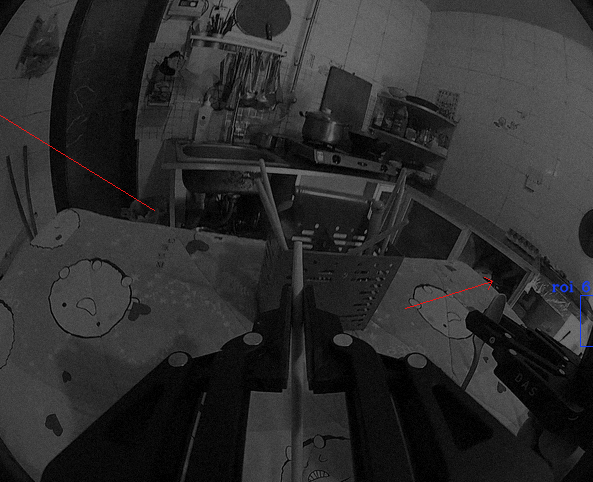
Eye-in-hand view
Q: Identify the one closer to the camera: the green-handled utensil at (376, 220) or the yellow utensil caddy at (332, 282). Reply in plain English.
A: The yellow utensil caddy, it seems.
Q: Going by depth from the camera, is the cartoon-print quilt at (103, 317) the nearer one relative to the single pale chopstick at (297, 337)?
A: No
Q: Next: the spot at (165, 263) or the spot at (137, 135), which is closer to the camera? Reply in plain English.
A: It's the spot at (165, 263).
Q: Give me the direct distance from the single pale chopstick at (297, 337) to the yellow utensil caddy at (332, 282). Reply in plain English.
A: That's roughly 154 millimetres.
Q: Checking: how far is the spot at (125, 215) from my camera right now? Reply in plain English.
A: 1069 millimetres from the camera.
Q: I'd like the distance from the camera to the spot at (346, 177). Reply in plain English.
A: About 1244 millimetres from the camera.
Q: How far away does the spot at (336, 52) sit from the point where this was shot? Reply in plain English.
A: Depth: 1332 millimetres.
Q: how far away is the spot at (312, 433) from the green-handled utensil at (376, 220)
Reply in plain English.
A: Around 265 millimetres, point to point.
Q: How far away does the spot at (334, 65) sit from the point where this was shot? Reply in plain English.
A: Approximately 1393 millimetres.
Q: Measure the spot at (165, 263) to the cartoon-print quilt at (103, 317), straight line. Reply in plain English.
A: ~136 millimetres
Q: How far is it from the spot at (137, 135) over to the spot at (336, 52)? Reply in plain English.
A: About 1471 millimetres, straight-line.
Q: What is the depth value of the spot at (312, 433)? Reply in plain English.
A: Estimated at 179 millimetres.
